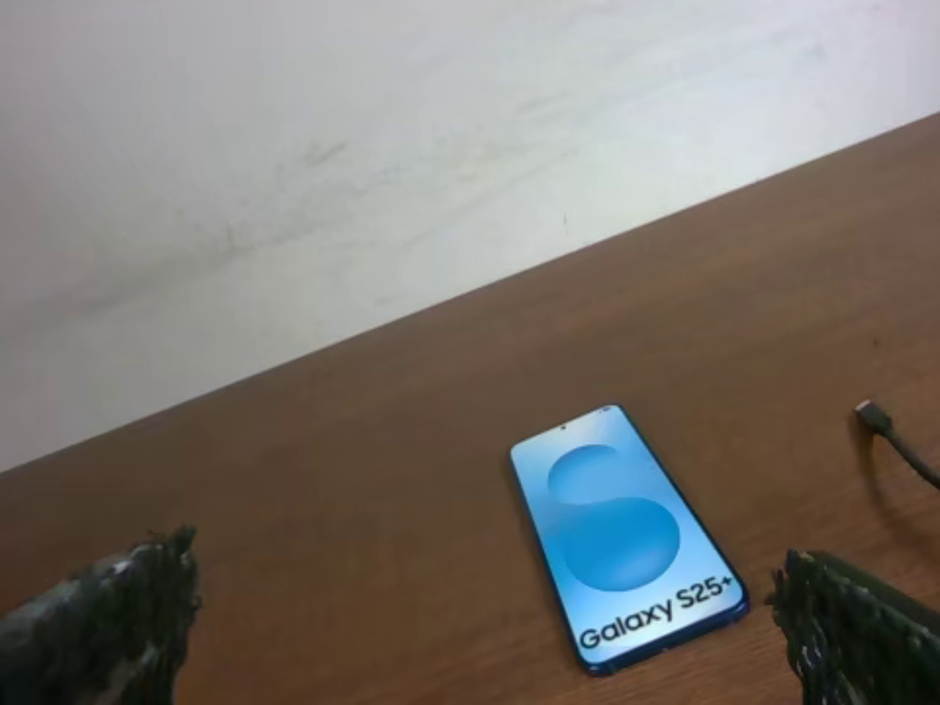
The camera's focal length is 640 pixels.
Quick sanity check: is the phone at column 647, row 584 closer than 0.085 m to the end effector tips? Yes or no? no
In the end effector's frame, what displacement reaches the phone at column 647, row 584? right 0.065 m; down 0.141 m; forward 0.135 m
